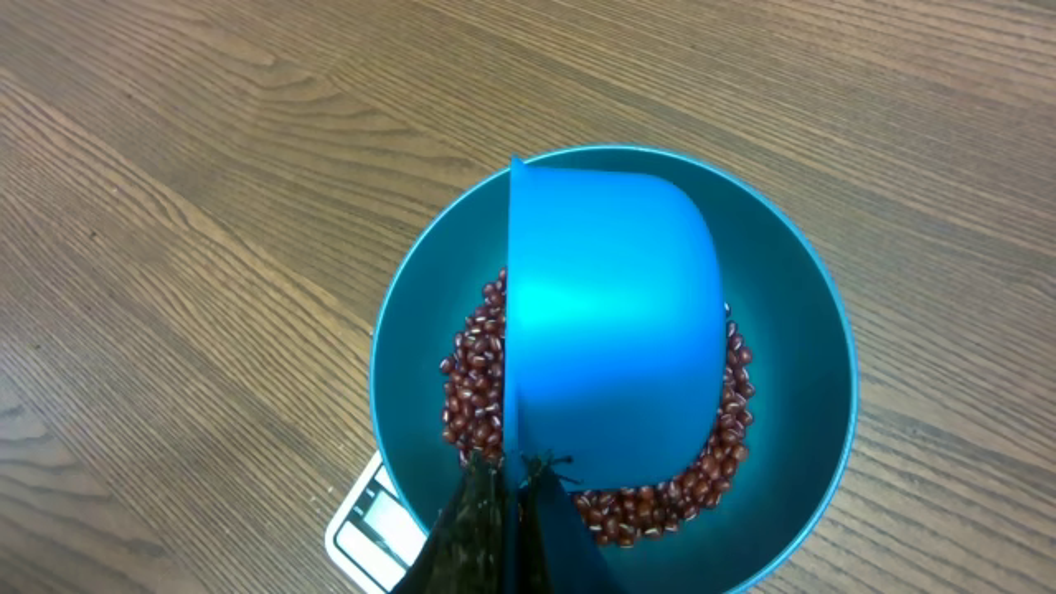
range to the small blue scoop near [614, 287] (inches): 4.2
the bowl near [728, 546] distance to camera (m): 0.185
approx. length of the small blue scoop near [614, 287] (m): 0.074
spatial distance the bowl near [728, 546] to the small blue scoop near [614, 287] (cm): 13.0
